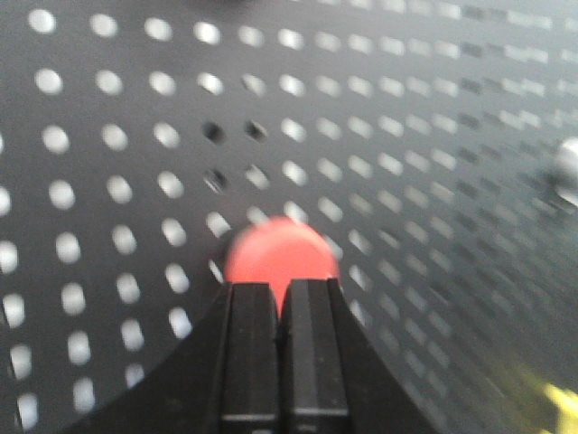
Relative to the camera, the spot at (554, 282) sits at a depth of 10.4 inches.
From where the picture was taken, the spot at (421, 230) is about 8.0 inches away.
Comparing how far the spot at (284, 35) and the spot at (561, 80) are from the camera, the nearer is the spot at (284, 35).
